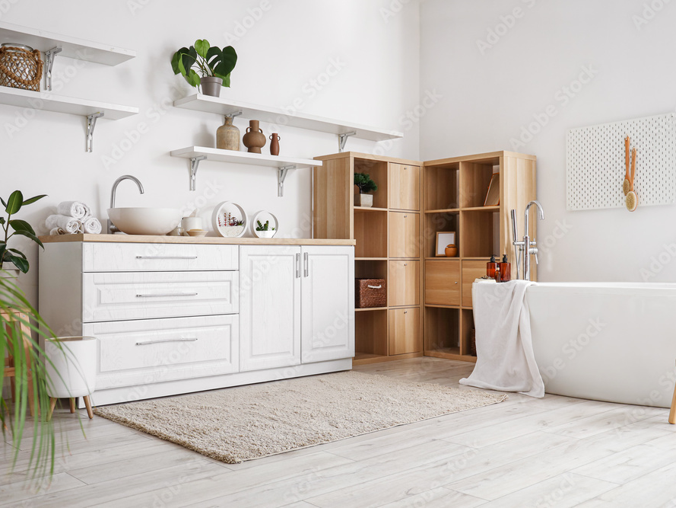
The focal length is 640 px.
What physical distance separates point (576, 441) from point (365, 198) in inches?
99.2

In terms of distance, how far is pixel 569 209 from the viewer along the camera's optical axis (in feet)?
15.0

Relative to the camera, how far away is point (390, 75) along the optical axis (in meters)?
5.40

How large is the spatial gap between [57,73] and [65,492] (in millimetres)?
2463

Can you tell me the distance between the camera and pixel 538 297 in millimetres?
3472

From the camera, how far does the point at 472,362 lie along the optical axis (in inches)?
182

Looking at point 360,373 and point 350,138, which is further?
point 350,138

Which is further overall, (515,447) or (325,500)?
(515,447)

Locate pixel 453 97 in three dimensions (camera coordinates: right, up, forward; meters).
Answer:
(0.97, 1.32, 5.36)

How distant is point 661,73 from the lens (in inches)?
163

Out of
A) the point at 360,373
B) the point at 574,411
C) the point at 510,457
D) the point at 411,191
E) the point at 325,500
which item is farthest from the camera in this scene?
the point at 411,191

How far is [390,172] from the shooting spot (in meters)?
4.74

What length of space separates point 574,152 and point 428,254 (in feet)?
4.27

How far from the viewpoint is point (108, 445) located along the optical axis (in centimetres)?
249

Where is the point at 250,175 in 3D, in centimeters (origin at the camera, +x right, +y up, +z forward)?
(-60, 54, 441)

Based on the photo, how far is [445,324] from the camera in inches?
204

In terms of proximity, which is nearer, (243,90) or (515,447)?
(515,447)

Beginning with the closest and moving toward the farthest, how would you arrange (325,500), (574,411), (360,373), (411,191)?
(325,500)
(574,411)
(360,373)
(411,191)

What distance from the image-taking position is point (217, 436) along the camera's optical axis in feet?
8.46

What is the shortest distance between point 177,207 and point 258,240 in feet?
2.18

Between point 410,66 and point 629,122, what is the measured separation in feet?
6.57

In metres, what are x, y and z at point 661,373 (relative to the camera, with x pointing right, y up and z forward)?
(1.56, -0.58, 3.07)

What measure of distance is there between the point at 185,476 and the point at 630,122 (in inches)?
144
